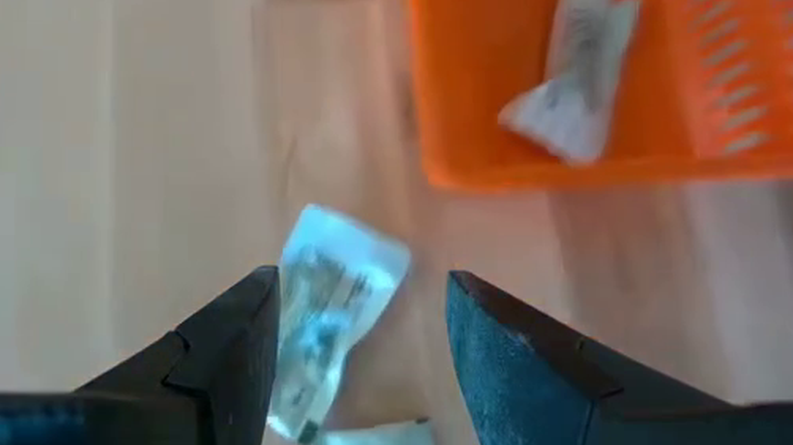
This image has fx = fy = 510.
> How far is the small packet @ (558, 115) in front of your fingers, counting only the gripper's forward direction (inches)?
2.1 inches
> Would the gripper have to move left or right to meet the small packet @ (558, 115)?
Right
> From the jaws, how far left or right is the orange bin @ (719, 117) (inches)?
Right 4.4 inches
